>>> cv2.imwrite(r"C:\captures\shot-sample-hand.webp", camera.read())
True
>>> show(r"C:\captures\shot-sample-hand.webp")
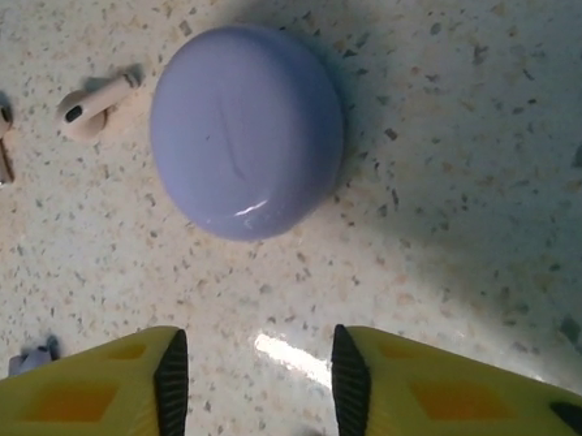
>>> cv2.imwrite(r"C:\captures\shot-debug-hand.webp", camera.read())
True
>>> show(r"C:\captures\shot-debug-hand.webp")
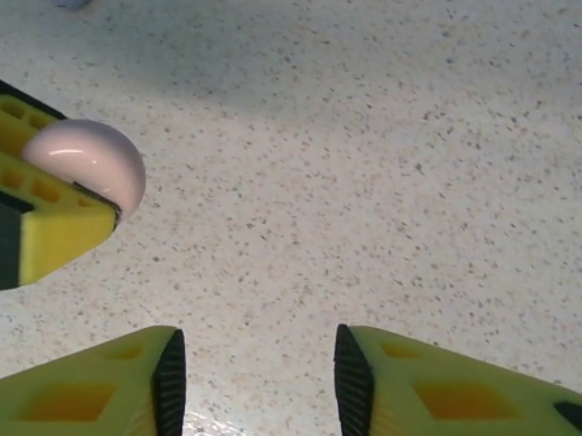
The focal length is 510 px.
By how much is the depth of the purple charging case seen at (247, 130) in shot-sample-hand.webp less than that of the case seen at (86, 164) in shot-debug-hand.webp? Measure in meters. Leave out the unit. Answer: 0.081
